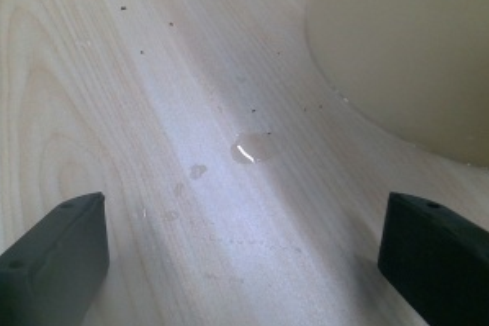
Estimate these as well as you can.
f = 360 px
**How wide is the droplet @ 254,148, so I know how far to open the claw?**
0.6 inches

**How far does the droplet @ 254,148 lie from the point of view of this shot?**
4.9 inches

